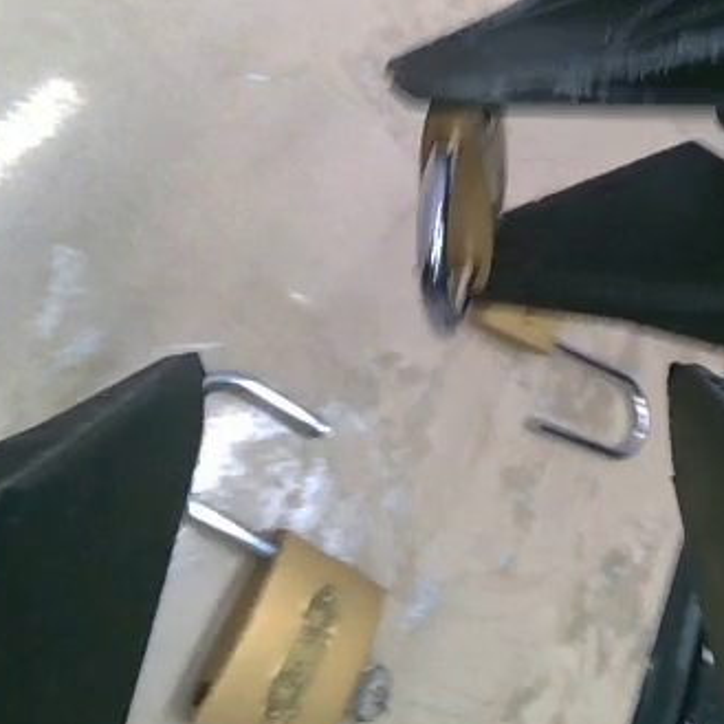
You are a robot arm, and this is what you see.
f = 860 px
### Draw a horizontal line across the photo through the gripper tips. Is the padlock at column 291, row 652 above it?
No.

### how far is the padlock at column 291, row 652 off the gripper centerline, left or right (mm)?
Left 56 mm.

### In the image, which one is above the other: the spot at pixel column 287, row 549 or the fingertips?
The fingertips.

